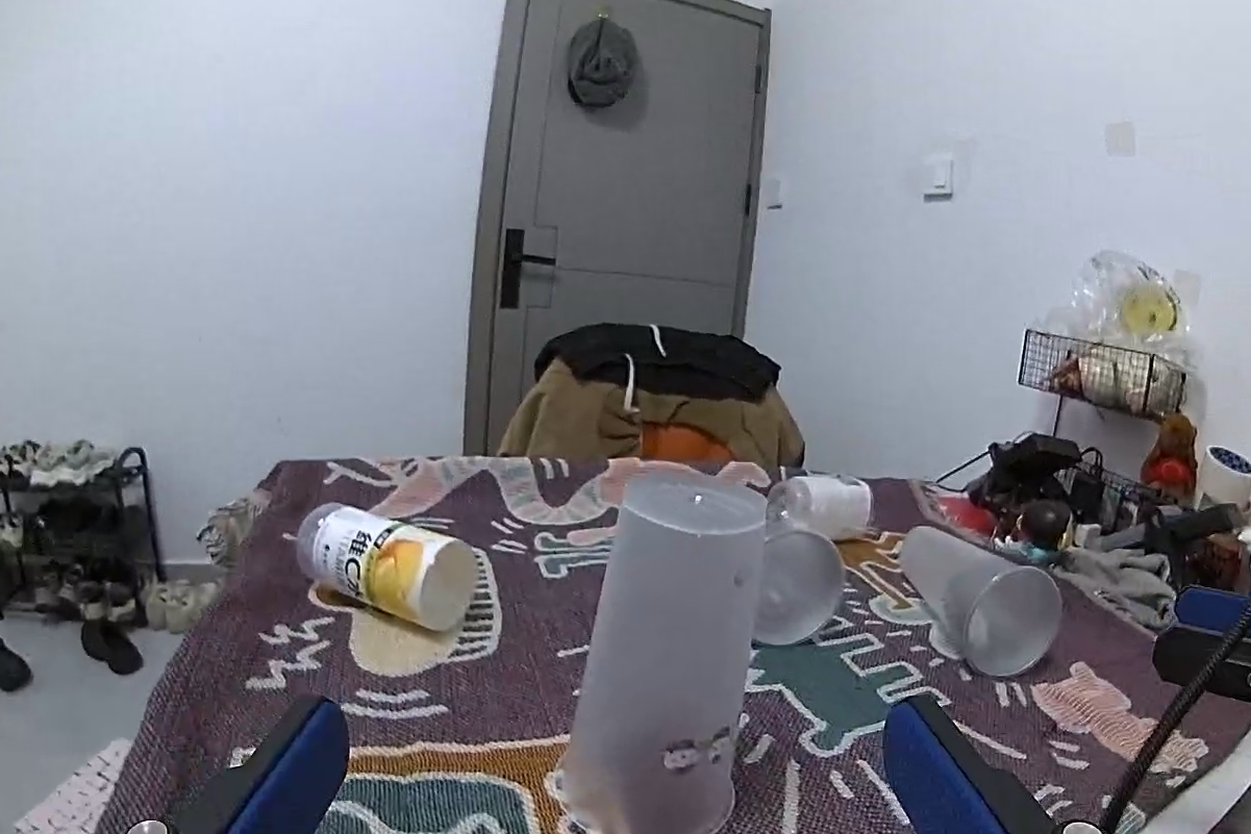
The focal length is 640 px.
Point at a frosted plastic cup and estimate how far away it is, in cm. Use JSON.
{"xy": [649, 758], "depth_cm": 24.5}
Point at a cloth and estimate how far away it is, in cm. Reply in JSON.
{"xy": [568, 420], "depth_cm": 125.5}
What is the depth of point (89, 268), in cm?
134.7
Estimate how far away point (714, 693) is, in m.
0.24
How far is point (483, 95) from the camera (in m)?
1.57
